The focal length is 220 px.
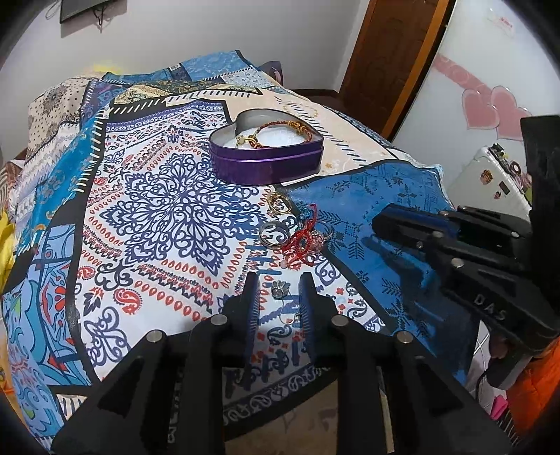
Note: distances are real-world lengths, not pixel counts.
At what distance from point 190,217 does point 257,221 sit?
0.049m

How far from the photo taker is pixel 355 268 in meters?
0.139

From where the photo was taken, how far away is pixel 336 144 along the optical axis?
9.19 inches

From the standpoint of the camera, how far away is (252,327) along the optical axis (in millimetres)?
85

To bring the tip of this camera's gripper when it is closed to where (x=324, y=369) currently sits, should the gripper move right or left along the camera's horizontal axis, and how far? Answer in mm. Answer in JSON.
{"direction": "right", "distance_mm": 24}

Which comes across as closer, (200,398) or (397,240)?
(200,398)

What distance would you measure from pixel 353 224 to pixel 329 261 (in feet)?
0.140

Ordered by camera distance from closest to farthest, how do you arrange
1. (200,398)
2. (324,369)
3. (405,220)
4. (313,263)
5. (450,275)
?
(200,398), (450,275), (324,369), (405,220), (313,263)

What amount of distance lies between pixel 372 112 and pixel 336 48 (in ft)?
2.346

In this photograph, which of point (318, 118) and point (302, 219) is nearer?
point (302, 219)

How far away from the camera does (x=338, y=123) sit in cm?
27.4

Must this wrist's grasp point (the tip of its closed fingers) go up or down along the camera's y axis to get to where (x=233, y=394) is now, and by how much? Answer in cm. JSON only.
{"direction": "down", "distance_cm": 4.3}

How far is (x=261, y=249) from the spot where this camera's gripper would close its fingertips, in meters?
0.026

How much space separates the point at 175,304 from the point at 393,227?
13.4cm

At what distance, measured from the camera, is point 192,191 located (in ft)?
0.538

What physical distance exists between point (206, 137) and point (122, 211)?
128 millimetres

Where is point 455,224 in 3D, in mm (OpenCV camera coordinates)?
(119, -1, 111)

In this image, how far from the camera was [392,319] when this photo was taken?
0.113 meters

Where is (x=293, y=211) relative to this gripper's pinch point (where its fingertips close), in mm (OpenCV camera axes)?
(10, -46, 38)

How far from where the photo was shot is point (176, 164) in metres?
0.182

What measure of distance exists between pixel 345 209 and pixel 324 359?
0.427 ft

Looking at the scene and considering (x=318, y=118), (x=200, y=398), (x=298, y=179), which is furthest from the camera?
(x=318, y=118)

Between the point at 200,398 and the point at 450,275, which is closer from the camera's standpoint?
the point at 200,398

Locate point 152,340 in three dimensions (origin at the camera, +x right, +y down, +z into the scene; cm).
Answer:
(-4.7, 4.2, 6.0)

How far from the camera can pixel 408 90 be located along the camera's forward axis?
2.618 feet

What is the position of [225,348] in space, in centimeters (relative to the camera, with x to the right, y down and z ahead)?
(-2.0, 4.4, 6.6)

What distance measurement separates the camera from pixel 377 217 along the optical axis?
13.3 cm
